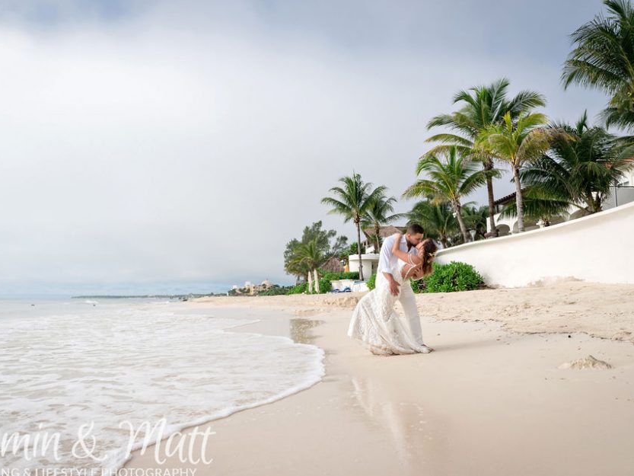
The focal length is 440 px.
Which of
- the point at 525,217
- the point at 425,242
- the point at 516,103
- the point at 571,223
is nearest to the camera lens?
the point at 425,242

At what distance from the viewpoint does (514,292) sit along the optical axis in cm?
1144

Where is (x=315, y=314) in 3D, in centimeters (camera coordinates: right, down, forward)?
(-7, 287, 1641)

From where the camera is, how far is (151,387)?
4739 mm

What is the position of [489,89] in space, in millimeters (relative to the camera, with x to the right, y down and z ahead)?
(8494, -7324, 22225)

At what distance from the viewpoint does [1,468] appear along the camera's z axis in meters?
2.70

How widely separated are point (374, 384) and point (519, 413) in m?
1.51

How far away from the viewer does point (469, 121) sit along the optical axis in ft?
72.9

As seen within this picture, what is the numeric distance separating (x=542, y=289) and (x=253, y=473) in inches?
414

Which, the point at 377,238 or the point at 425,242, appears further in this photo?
the point at 377,238

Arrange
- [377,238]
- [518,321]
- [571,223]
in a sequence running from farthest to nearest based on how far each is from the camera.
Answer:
[377,238], [571,223], [518,321]

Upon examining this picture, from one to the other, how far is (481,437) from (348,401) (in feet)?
4.35

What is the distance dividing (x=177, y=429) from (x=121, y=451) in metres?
0.47

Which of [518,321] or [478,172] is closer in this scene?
[518,321]

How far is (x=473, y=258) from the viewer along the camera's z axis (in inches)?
664

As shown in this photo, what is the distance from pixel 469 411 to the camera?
10.7 feet

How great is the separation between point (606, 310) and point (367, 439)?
6.10 metres

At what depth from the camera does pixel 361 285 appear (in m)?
28.7

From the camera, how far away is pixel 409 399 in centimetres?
372

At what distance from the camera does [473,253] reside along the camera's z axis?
16862 millimetres

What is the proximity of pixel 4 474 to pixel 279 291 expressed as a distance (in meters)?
58.4

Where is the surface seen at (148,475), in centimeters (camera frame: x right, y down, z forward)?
(-101, 142, 257)

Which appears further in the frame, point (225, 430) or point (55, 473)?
point (225, 430)
